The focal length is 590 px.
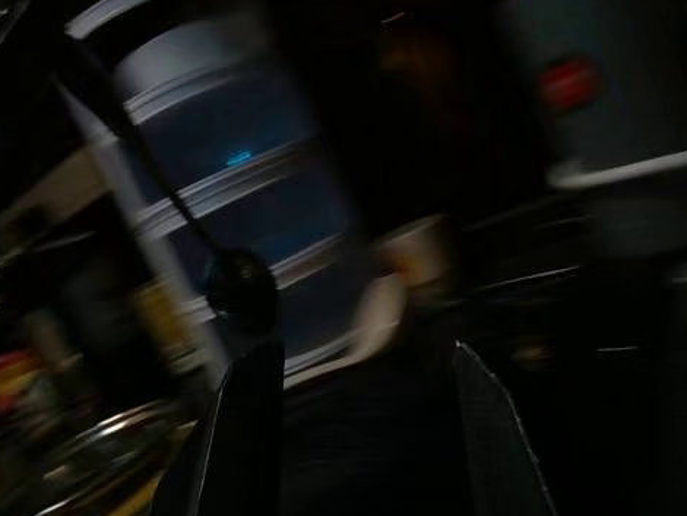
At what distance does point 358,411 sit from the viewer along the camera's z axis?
1.303ft

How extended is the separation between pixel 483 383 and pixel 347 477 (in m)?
0.244

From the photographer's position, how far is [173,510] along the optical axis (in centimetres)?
6.9

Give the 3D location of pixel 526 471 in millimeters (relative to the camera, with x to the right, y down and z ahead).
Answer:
(23, 27, 74)

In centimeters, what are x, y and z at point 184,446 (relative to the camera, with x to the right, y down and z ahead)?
(-2.2, 2.6, 7.9)

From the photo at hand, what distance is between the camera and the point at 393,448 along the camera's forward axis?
0.318 m

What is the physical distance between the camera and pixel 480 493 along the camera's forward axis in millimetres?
90

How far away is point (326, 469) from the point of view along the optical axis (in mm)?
335

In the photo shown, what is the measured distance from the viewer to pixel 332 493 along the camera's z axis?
308 mm

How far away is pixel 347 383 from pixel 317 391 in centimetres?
2.8

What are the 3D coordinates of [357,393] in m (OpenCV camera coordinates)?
(0.009, 0.099, 0.431)

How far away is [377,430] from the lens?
0.356 m

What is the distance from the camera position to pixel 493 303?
0.465 meters

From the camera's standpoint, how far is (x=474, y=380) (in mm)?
99
